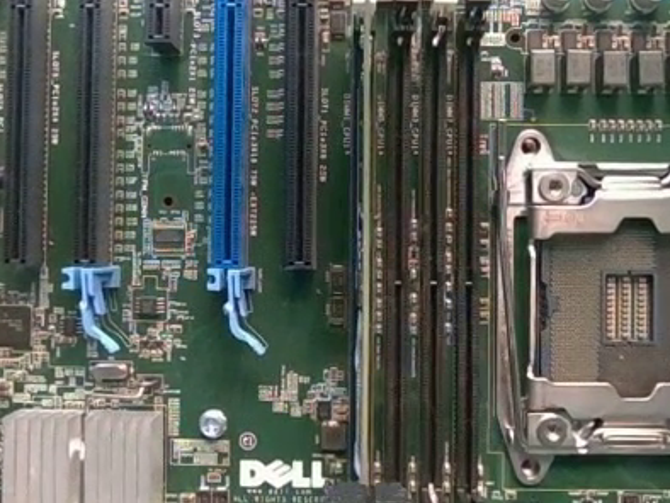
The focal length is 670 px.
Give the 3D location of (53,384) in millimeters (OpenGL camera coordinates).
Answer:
(-85, -40, -202)

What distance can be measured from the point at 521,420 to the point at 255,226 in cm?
9.6

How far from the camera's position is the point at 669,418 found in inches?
7.57

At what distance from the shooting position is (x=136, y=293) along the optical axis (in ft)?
0.661

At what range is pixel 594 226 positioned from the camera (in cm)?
19.0

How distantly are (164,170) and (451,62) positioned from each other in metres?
0.092

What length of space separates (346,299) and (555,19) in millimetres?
105

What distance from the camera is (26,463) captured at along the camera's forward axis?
0.190m

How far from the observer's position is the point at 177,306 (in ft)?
0.659

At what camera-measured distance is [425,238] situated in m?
0.198

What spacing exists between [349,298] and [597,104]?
0.094m

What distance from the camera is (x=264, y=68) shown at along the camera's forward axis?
0.202 metres

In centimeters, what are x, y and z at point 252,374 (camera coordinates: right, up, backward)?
(-2.5, -3.7, -20.0)

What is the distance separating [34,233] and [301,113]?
8.6cm

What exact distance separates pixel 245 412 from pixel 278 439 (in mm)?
13

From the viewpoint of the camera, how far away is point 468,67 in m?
0.198

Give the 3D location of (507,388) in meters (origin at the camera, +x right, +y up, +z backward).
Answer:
(0.051, -0.040, -0.196)

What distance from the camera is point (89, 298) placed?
0.188 m
